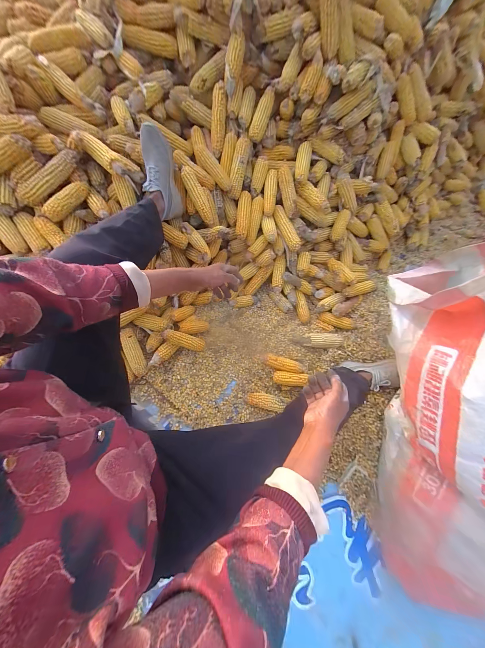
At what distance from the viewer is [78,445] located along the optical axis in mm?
210

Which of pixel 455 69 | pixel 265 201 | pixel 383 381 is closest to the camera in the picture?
pixel 383 381

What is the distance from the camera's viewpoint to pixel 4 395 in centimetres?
18.8

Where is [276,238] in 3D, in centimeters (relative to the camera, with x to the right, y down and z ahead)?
(12.5, -30.9, 75.4)

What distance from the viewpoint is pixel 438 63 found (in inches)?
31.89

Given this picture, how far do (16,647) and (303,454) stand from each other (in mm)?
299

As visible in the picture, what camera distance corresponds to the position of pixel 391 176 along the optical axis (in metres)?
0.887

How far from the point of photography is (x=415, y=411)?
17.80 inches

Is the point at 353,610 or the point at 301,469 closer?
the point at 301,469

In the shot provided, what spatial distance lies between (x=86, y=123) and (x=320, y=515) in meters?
1.110

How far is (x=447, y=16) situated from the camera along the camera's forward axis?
2.273ft

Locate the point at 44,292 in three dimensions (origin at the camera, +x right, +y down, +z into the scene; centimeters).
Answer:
(-23.2, -3.7, 24.5)

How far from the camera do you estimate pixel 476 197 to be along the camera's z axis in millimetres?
1157

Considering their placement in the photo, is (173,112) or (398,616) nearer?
(398,616)

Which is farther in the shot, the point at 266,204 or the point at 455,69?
the point at 455,69

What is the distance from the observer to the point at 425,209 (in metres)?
0.958

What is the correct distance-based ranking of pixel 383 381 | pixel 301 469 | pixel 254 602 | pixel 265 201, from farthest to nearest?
pixel 265 201
pixel 383 381
pixel 301 469
pixel 254 602

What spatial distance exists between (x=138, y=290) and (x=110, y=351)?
0.190 meters

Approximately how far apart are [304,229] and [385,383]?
1.955ft

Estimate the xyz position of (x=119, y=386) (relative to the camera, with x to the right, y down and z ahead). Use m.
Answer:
(-0.278, 0.142, 0.472)

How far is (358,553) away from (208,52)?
71.48 inches

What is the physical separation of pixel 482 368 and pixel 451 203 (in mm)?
1222

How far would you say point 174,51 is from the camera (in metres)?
0.778
